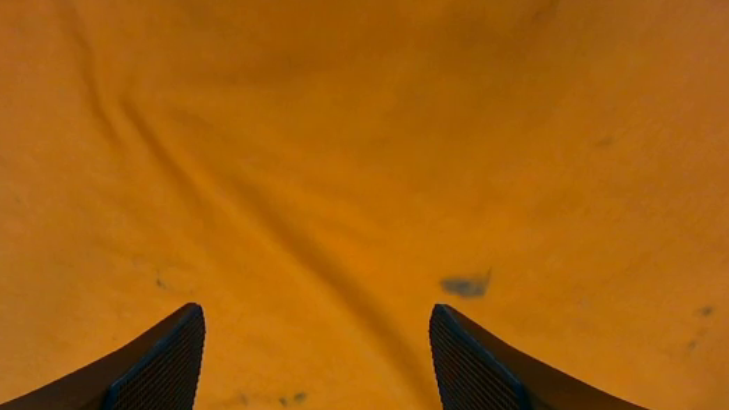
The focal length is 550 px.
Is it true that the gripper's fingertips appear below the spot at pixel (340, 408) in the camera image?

no

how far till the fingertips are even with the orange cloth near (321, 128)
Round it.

0.09 meters

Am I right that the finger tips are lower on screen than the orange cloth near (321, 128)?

yes

